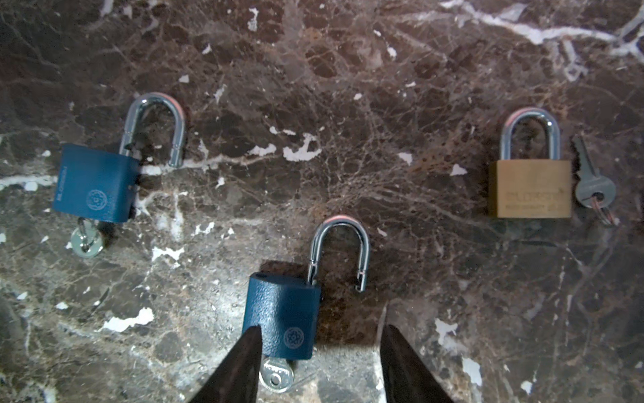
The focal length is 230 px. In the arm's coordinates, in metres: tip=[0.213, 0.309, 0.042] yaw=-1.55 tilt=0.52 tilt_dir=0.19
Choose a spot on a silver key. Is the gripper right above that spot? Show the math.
Silver key: pixel (277, 377)
Going straight down, the gripper lands at: (320, 317)
Gap right in the picture: about -0.024 m
Gap up in the picture: about -0.033 m
Picture right, in the arm's axes = (cos(yaw), sin(yaw)) = (cos(-1.55), sin(-1.55)) = (0.021, -1.000)
Picture up, in the arm's axes = (-sin(yaw), cos(yaw)) = (1.000, 0.021)
Move = gap right * picture right + gap up * picture up = -0.024 * (0.021, -1.000) + (-0.033) * (1.000, 0.021) = (-0.034, 0.023) m
Target = tip + move = (0.213, 0.309) + (-0.034, 0.023) = (0.179, 0.332) m
Distance to move = sqrt((-0.034)^2 + 0.023^2) = 0.041 m
Lined up (within 0.02 m)? 0.041 >= 0.02, so no
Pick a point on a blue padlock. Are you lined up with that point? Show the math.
Blue padlock: pixel (283, 313)
Going straight down, the gripper lands at: (320, 317)
Gap right in the picture: about -0.018 m
Gap up in the picture: about 0.002 m
Picture right, in the arm's axes = (cos(yaw), sin(yaw)) = (cos(-1.55), sin(-1.55)) = (0.021, -1.000)
Picture up, in the arm's axes = (-sin(yaw), cos(yaw)) = (1.000, 0.021)
Move = gap right * picture right + gap up * picture up = -0.018 * (0.021, -1.000) + 0.002 * (1.000, 0.021) = (0.002, 0.018) m
Target = tip + move = (0.213, 0.309) + (0.002, 0.018) = (0.215, 0.327) m
Distance to move = sqrt(0.002^2 + 0.018^2) = 0.018 m
Lined up (within 0.02 m)? 0.018 < 0.02, so yes
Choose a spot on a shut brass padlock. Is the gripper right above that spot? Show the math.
Shut brass padlock: pixel (530, 188)
Going straight down, the gripper lands at: (320, 317)
Gap right in the picture: about 0.102 m
Gap up in the picture: about 0.059 m
Picture right, in the arm's axes = (cos(yaw), sin(yaw)) = (cos(-1.55), sin(-1.55)) = (0.021, -1.000)
Picture up, in the arm's axes = (-sin(yaw), cos(yaw)) = (1.000, 0.021)
Move = gap right * picture right + gap up * picture up = 0.102 * (0.021, -1.000) + 0.059 * (1.000, 0.021) = (0.061, -0.101) m
Target = tip + move = (0.213, 0.309) + (0.061, -0.101) = (0.274, 0.208) m
Distance to move = sqrt(0.061^2 + (-0.101)^2) = 0.118 m
Lined up (within 0.02 m)? 0.118 >= 0.02, so no
